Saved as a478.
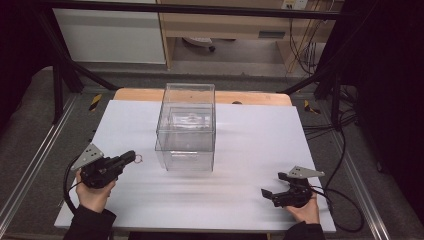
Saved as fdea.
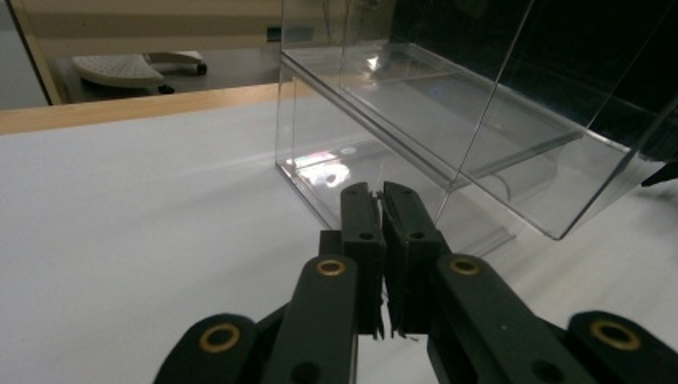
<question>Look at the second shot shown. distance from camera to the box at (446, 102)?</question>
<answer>16.4cm</answer>
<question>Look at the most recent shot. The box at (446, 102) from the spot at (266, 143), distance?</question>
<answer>25.6cm</answer>
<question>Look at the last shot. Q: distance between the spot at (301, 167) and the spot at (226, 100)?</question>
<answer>24.1cm</answer>
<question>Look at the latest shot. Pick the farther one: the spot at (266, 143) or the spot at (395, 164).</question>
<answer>the spot at (266, 143)</answer>
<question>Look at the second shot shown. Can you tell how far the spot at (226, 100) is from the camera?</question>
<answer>48.8cm</answer>
